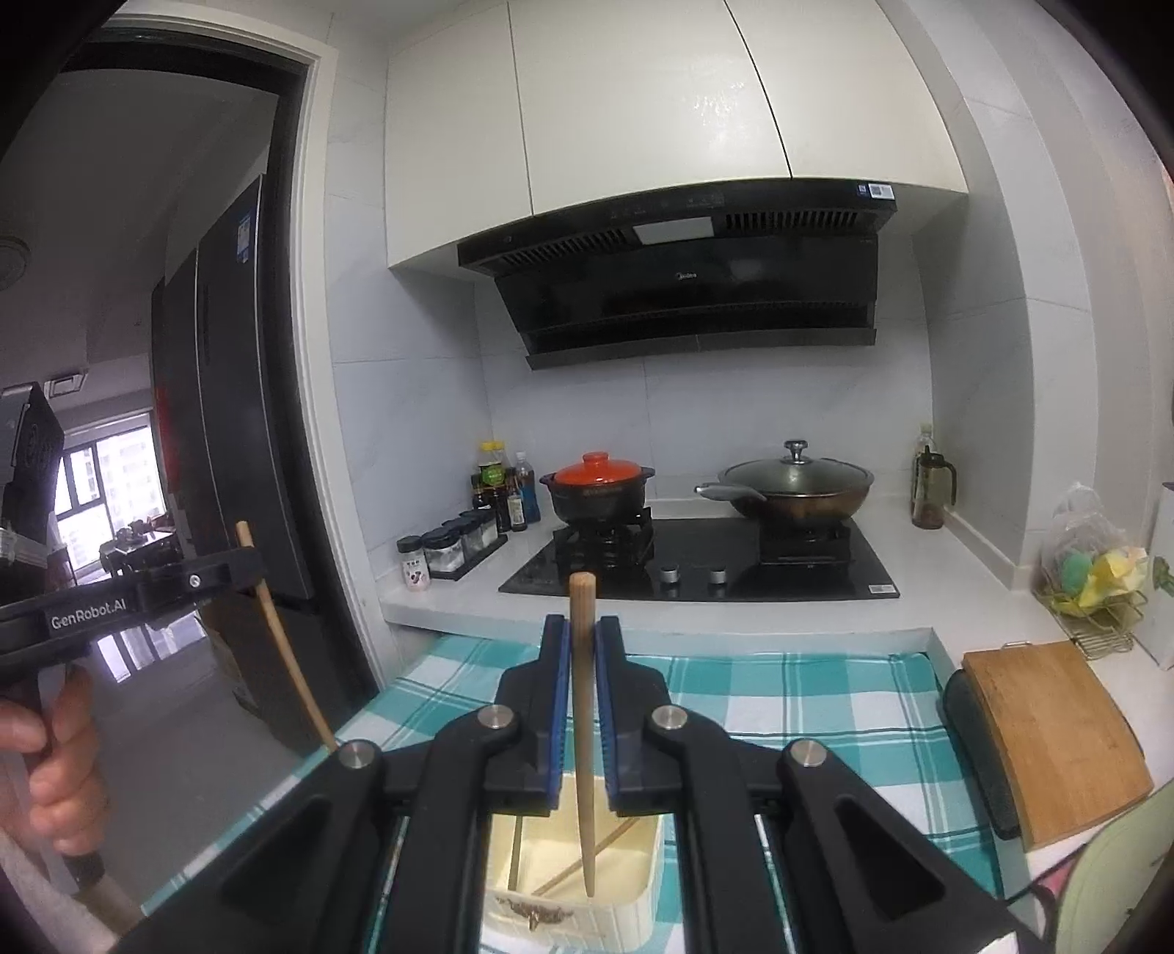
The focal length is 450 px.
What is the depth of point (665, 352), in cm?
102.3
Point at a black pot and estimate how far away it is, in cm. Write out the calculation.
Position in the image: (617, 501)
Opposite edges: (551, 500), (644, 494)
Span in pixels = √((644 − 551)² + (500 − 494)²) = 93 px
Physical span ≈ 19.5 cm
Depth = focal length × physical span ÷ span in pixels = 450 × 19.5 ÷ 93 = 94.4 cm
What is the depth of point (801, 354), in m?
0.966
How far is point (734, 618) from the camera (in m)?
0.658
